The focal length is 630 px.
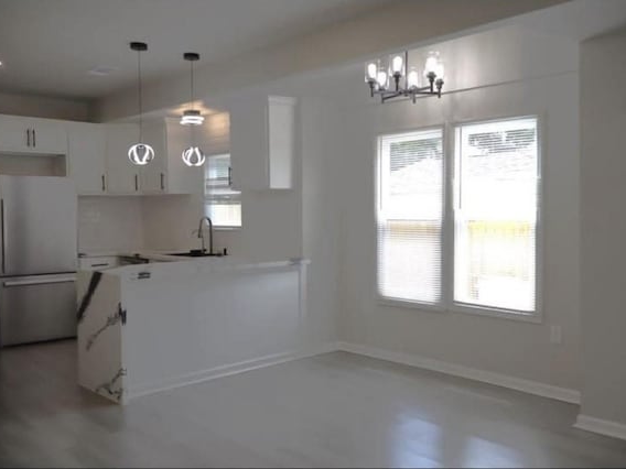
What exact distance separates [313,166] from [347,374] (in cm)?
202

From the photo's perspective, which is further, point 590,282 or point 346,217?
point 346,217

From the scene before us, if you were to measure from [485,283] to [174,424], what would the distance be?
2643 millimetres

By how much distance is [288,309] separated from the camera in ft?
18.8

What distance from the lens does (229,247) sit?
6.93 m

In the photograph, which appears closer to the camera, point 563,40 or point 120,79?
point 563,40

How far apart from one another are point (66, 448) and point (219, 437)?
0.87 metres

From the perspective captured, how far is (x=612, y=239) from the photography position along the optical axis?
3755mm

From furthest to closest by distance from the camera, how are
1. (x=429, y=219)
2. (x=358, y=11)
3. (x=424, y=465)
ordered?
(x=429, y=219) → (x=358, y=11) → (x=424, y=465)

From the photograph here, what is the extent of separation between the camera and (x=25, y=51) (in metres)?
5.28

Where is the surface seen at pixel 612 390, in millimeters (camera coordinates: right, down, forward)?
(1822, 949, 3788)

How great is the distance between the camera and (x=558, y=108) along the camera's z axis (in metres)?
4.56

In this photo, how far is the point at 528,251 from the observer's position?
15.7ft

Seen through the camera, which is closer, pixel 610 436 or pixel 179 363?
pixel 610 436

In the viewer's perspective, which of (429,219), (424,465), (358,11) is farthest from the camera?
(429,219)

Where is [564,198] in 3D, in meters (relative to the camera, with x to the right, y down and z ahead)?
(1.85, -0.26, 4.58)

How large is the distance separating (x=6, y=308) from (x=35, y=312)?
0.95 ft

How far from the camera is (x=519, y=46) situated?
4.21 metres

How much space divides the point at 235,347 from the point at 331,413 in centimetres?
134

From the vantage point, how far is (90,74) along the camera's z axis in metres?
6.15

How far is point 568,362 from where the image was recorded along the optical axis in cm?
454

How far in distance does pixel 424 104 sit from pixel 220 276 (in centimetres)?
230

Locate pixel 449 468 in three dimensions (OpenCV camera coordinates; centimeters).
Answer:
(73, 125, 333)
